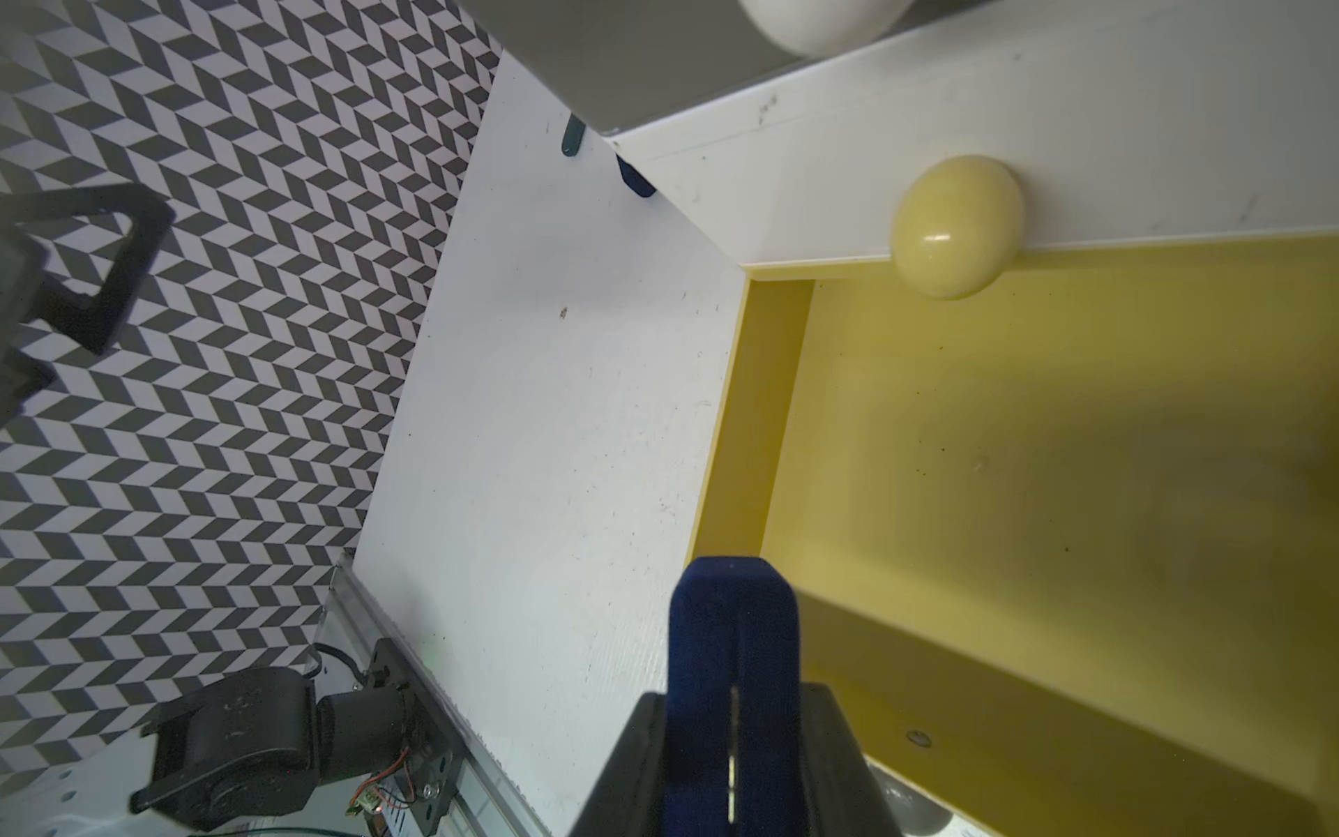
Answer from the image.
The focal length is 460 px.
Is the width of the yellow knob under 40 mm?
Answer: Yes.
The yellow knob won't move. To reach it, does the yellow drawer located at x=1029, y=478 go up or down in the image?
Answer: Up.
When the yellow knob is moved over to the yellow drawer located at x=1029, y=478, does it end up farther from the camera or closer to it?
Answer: Farther.
